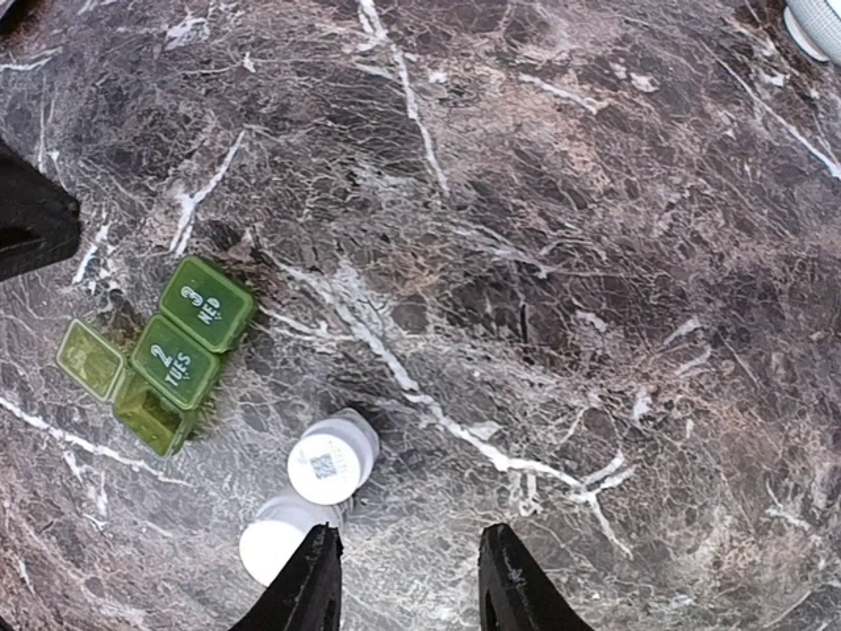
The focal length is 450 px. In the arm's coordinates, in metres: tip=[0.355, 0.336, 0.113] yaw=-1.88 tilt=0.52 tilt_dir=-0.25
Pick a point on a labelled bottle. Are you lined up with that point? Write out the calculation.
Labelled bottle: pixel (331, 460)
Where the gripper would land: (418, 450)
Gap right in the picture: about -0.028 m
Gap up in the picture: about 0.008 m (measured in the arm's xy plane; from this camera angle, the point appears below the landing spot)
Picture right, in the arm's axes = (cos(yaw), sin(yaw)) = (cos(-1.88), sin(-1.88)) = (-0.304, -0.953)
Picture up, in the arm's axes = (-sin(yaw), cos(yaw)) = (0.953, -0.304)
Move = gap right * picture right + gap up * picture up = -0.028 * (-0.304, -0.953) + 0.008 * (0.953, -0.304) = (0.016, 0.024) m
New position = tip + move = (0.355, 0.336) + (0.016, 0.024) = (0.371, 0.360) m
Length of the move = sqrt(0.016^2 + 0.024^2) = 0.029 m
Lined up (within 0.02 m)? 0.029 >= 0.02, so no
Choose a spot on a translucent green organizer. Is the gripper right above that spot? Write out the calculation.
Translucent green organizer: pixel (203, 301)
Where the gripper would land: (418, 450)
Gap right in the picture: about -0.089 m
Gap up in the picture: about 0.064 m
Picture right, in the arm's axes = (cos(yaw), sin(yaw)) = (cos(-1.88), sin(-1.88)) = (-0.304, -0.953)
Picture up, in the arm's axes = (-sin(yaw), cos(yaw)) = (0.953, -0.304)
Move = gap right * picture right + gap up * picture up = -0.089 * (-0.304, -0.953) + 0.064 * (0.953, -0.304) = (0.088, 0.065) m
New position = tip + move = (0.355, 0.336) + (0.088, 0.065) = (0.443, 0.401) m
Length of the move = sqrt(0.088^2 + 0.065^2) = 0.109 m
Lined up (within 0.02 m)? 0.109 >= 0.02, so no
